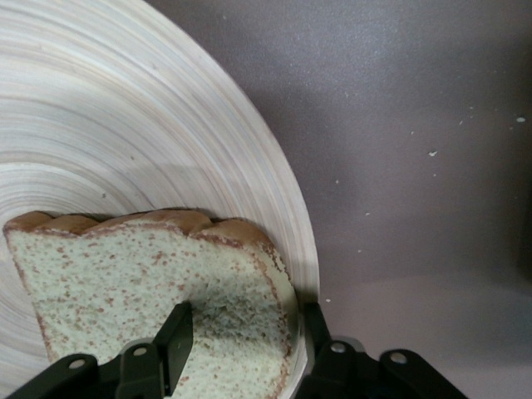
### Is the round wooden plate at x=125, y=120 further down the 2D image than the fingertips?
no

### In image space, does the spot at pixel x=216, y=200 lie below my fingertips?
no

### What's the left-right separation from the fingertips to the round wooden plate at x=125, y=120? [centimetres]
left: 5.5 centimetres

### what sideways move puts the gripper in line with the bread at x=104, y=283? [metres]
left: 0.071 metres

